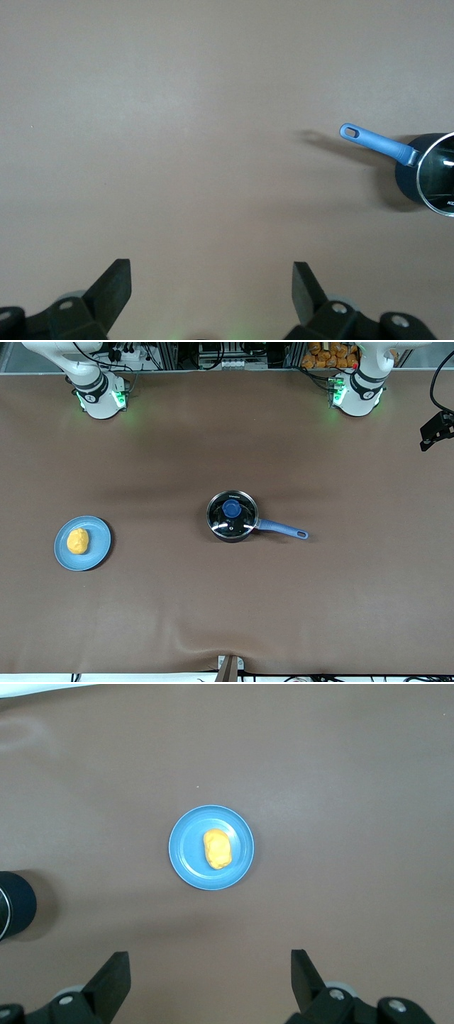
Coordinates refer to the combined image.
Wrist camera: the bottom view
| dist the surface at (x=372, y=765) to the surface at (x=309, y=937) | 17 inches |
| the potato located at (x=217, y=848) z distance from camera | 24 inches |
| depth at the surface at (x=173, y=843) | 25 inches |
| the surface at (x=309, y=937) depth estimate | 26 inches |
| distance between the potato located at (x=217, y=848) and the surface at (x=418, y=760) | 20 inches |
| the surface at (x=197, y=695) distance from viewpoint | 25 inches |
